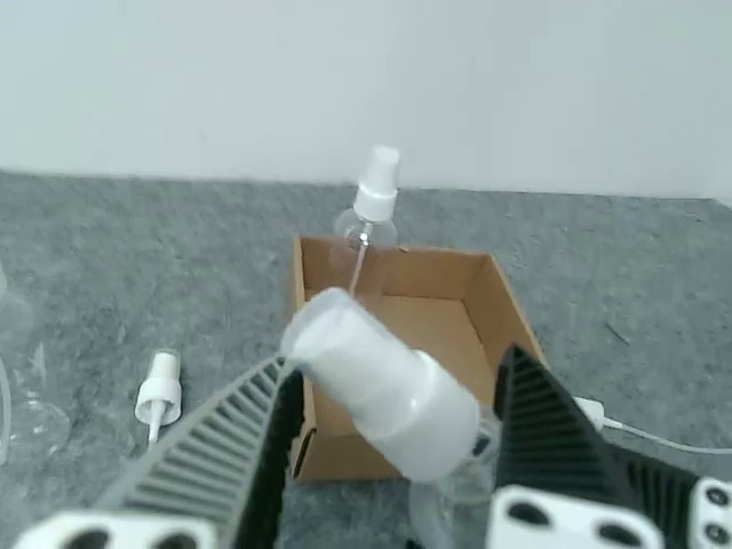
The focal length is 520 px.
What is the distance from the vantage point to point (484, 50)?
57.5cm

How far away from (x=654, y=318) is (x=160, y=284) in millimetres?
528

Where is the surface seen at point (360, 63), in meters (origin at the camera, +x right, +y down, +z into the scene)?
(-0.003, -0.235, 0.563)

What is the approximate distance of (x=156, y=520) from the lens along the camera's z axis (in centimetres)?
7.4

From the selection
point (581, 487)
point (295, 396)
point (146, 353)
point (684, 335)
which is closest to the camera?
point (581, 487)

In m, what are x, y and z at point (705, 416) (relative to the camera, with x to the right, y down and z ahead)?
(0.330, 0.133, 0.499)

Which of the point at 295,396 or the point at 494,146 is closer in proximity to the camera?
the point at 295,396

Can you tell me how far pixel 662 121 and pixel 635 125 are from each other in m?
0.039

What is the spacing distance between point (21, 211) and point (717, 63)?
2.651ft

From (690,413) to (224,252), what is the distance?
0.478m

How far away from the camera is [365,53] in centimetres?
55.6

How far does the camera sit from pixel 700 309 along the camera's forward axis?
61.5cm

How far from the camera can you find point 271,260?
0.514m

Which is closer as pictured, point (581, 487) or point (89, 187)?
point (581, 487)

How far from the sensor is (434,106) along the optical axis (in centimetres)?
61.9

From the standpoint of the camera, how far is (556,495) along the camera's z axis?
0.077m

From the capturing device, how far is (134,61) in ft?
1.714

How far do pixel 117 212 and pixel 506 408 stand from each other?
513 millimetres

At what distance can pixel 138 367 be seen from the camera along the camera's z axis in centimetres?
40.1

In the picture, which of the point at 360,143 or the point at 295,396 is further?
the point at 360,143

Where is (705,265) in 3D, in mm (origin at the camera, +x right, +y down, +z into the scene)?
(448, -18, 680)

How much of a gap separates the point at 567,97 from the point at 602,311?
0.266 m

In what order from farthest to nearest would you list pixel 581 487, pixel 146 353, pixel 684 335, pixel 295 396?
pixel 684 335 > pixel 146 353 > pixel 295 396 > pixel 581 487
